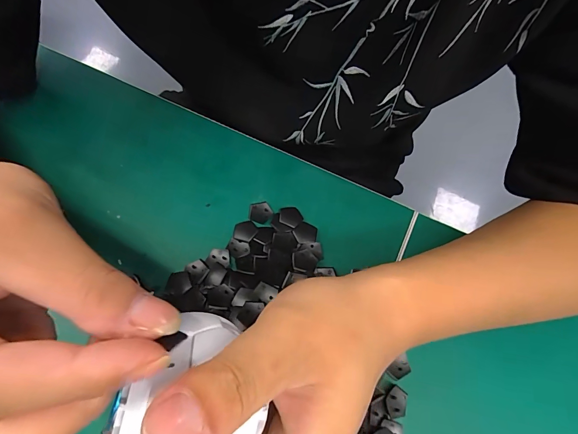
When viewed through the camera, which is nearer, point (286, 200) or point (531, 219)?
point (531, 219)

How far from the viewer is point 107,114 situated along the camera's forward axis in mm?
307

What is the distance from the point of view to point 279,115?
0.975 ft

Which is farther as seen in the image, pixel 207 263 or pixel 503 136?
pixel 503 136

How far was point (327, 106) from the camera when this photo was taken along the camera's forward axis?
10.85 inches

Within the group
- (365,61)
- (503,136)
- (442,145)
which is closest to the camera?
(365,61)

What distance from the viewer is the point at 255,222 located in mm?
270

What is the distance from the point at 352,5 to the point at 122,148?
0.218m

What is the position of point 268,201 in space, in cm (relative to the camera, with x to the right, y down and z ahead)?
(-1.7, -1.3, 27.9)

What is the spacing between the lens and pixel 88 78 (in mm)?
324

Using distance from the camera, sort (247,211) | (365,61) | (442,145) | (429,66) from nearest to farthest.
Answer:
(429,66), (365,61), (247,211), (442,145)

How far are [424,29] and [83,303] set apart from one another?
0.718 feet

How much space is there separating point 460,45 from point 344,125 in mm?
98

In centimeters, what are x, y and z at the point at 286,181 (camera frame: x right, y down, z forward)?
(-0.2, -3.1, 28.9)

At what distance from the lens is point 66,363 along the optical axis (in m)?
0.090

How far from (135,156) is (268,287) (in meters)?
0.168

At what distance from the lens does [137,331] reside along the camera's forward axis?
107 mm

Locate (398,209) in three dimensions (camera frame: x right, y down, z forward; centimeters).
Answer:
(9.3, -0.6, 28.1)

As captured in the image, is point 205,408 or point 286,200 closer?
point 205,408

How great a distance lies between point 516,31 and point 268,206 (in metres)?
0.193

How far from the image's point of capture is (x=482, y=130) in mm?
1204

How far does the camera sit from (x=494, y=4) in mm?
179
